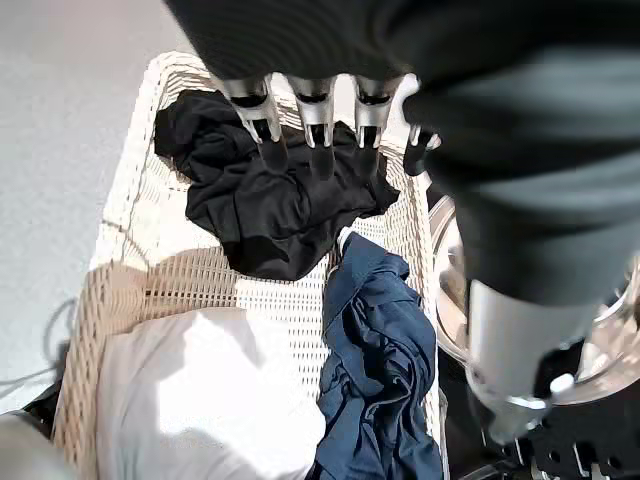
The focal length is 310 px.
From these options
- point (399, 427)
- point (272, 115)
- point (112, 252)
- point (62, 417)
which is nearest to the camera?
point (272, 115)

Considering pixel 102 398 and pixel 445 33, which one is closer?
pixel 445 33

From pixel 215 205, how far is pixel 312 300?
15.3 cm

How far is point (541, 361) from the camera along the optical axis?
7.0 cm

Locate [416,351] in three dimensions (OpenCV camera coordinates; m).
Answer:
(0.095, 0.099, 0.331)

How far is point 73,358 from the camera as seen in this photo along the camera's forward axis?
223 millimetres

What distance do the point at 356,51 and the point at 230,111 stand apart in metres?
0.323

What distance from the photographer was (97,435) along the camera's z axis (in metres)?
0.220

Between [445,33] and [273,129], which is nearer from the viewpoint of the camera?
[445,33]

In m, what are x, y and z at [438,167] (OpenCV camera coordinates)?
(0.022, -0.018, 0.062)

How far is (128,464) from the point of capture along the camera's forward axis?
0.213 metres

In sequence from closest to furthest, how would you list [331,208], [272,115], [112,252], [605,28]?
[605,28]
[272,115]
[112,252]
[331,208]

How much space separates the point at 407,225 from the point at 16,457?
0.412 meters

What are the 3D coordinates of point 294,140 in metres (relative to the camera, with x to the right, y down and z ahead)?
(-0.041, -0.150, 0.399)

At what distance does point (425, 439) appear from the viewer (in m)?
0.302

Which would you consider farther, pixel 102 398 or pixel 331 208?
pixel 331 208

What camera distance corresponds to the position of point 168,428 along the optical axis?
225 millimetres

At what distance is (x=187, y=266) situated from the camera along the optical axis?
33.0 cm

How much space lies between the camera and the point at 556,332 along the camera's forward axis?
0.064m

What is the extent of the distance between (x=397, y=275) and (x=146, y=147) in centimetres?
29.6

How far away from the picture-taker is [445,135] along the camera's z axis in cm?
5.6

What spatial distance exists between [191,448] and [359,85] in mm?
255

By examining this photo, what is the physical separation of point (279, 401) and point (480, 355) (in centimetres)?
22.7
